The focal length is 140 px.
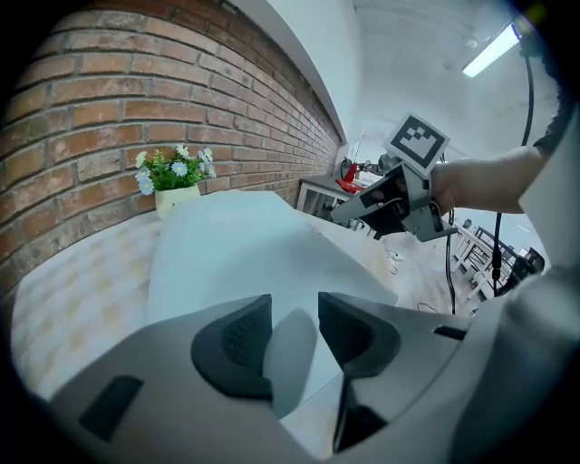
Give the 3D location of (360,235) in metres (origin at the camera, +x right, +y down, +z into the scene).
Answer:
(0.221, 0.016, 0.412)

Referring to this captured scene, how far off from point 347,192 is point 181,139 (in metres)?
1.13

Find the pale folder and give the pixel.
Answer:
(245, 255)

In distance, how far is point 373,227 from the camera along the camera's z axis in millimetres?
213

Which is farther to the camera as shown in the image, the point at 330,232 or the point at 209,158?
the point at 330,232

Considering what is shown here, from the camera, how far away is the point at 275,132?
64.6 cm

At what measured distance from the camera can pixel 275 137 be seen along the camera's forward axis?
0.67m

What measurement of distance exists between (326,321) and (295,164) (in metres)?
1.09

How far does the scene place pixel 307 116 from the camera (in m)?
0.85

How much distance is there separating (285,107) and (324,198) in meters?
2.10

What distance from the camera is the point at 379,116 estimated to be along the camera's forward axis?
1.88 m

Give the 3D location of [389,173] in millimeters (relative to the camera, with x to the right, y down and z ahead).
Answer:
(122, -71, 142)

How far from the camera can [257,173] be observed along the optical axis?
0.66 m

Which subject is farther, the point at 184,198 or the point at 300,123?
the point at 300,123

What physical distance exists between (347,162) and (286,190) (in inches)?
74.06

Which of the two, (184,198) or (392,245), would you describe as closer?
(184,198)

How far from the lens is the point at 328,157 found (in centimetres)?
184.1

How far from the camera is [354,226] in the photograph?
7.686ft
